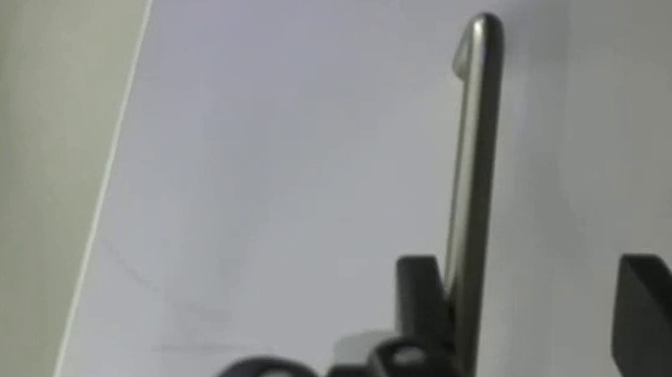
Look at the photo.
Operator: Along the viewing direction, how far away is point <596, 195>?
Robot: 21.0 cm
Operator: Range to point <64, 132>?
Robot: 108.5 cm
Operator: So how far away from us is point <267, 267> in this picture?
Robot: 19.9 cm
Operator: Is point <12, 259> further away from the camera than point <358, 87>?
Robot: Yes
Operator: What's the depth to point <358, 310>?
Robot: 19.7 cm
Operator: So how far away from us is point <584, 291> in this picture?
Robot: 20.2 cm
